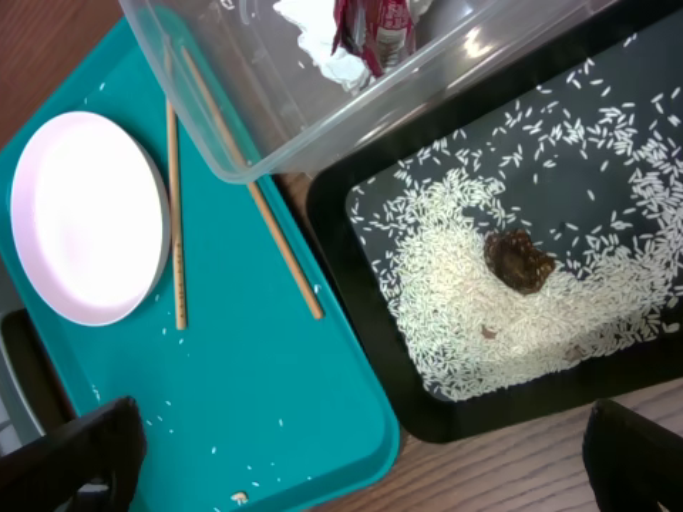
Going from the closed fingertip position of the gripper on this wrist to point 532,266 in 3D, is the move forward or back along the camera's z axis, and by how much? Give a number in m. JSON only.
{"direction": "forward", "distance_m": 0.186}

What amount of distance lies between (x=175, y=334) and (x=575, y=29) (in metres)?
0.371

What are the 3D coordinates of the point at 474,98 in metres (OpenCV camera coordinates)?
(0.082, -0.097, 0.279)

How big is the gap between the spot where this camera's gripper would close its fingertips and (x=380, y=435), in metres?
0.265

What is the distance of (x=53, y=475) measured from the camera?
7.1 centimetres

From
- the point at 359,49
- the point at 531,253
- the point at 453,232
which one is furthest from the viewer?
the point at 453,232

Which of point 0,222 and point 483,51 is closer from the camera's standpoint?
point 483,51

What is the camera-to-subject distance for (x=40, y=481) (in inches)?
2.69

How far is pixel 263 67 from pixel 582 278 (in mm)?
264

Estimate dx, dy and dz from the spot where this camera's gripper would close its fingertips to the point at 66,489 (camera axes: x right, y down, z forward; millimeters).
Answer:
(-47, 2, -21)

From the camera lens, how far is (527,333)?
0.949 ft

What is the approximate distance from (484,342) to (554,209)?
0.313 feet

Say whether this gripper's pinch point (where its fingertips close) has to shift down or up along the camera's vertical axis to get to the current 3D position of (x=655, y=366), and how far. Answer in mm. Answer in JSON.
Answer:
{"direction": "down", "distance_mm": 27}

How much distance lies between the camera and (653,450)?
0.232ft

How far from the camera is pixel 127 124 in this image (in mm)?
404

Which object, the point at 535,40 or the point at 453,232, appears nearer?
the point at 535,40

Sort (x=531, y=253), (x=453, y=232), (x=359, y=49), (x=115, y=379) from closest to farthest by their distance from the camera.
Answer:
1. (x=359, y=49)
2. (x=531, y=253)
3. (x=453, y=232)
4. (x=115, y=379)

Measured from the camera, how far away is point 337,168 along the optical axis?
302 millimetres

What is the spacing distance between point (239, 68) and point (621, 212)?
0.281 meters

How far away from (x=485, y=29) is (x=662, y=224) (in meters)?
0.152

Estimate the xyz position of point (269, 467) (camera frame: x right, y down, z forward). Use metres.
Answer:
(-0.059, 0.174, 0.383)

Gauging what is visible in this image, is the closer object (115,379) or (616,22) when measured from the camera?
(616,22)

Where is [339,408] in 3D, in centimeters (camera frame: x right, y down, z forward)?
(-0.1, 11.6, 35.1)

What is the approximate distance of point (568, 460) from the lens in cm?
29.2

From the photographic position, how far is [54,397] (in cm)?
47.5

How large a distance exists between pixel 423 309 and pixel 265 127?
0.177 meters

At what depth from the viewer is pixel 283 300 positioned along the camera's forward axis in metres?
0.361
